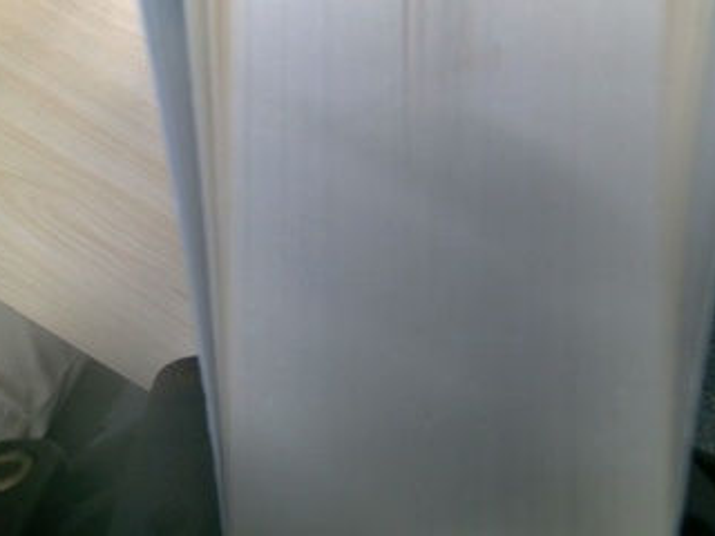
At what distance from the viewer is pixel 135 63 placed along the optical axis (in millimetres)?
300

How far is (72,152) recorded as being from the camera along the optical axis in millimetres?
303

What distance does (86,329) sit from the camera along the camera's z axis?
0.313 m

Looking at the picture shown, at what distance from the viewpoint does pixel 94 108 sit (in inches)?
11.86

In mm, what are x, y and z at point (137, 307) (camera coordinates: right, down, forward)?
(-147, 26, 313)

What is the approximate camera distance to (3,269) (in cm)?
30.8

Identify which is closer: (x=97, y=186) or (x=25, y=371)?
(x=97, y=186)

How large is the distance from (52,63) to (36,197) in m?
0.088

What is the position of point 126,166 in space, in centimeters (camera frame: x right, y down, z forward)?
(-15.1, -6.7, 30.5)

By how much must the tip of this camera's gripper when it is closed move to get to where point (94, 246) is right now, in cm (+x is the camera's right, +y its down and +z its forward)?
(-17.4, -2.1, 19.6)

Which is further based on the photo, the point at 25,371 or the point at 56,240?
the point at 25,371

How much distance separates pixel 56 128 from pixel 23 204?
0.183ft

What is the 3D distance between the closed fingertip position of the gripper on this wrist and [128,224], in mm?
249

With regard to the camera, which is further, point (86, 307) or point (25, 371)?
point (25, 371)

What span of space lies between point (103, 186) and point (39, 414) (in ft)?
0.850

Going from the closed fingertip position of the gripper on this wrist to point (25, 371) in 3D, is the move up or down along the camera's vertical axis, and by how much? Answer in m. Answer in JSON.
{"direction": "down", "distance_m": 0.084}

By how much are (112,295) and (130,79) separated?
142 millimetres

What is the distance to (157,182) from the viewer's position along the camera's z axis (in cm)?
30.6

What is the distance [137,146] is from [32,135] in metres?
0.072

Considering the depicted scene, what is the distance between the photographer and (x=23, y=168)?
0.995 feet

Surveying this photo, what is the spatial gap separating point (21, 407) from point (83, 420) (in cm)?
6.4

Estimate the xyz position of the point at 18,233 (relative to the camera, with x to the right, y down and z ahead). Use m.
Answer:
(-0.227, -0.023, 0.307)

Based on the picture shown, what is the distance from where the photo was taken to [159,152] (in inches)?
12.01

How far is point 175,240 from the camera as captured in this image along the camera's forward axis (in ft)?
1.017
